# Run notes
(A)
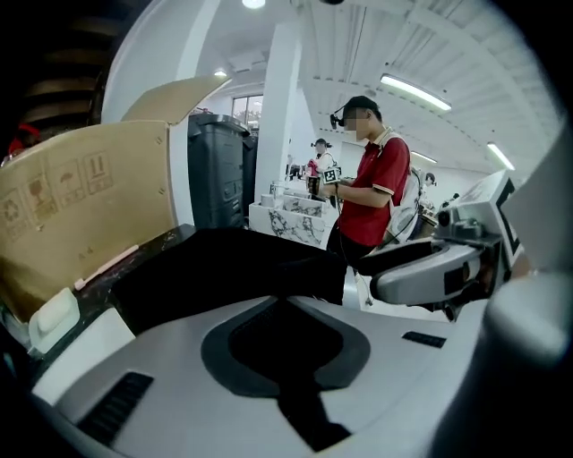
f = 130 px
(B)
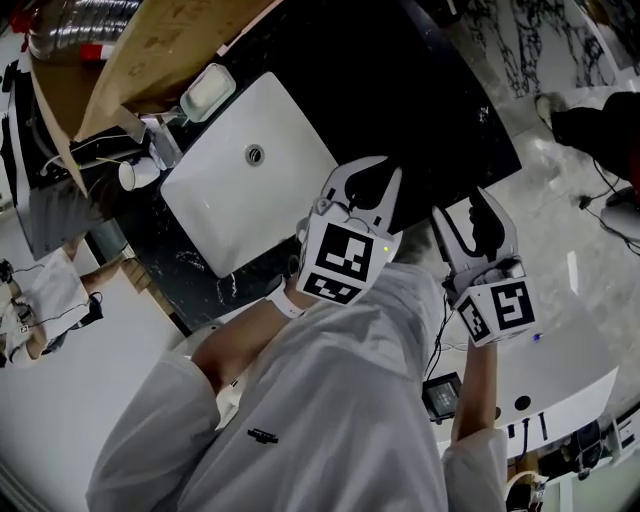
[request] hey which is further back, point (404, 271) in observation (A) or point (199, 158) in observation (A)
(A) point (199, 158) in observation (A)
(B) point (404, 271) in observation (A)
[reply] A
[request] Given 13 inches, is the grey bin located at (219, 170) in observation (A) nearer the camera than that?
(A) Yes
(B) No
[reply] B
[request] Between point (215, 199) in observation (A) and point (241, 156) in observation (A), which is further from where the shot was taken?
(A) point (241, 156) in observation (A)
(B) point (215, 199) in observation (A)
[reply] A
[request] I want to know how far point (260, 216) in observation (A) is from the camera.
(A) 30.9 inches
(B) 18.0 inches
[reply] A
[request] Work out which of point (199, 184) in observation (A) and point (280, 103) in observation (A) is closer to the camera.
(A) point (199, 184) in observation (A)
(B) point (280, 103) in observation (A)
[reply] A
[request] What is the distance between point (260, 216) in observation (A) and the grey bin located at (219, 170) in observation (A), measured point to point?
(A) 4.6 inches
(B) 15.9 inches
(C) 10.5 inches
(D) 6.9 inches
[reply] B
